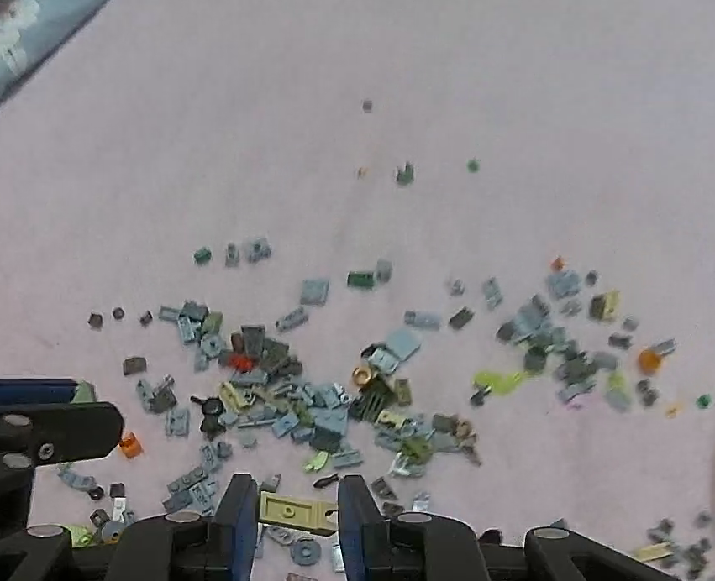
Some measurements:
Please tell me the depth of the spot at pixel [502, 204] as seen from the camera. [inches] 18.0 in
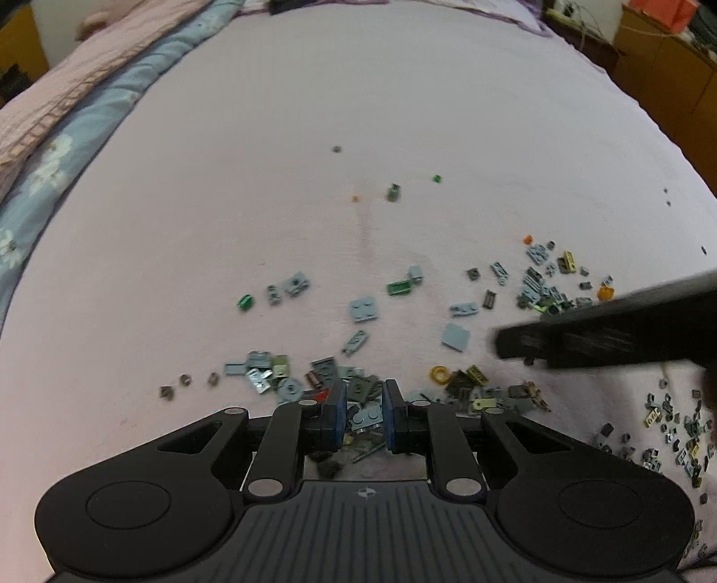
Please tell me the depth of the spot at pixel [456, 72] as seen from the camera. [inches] 19.6 in
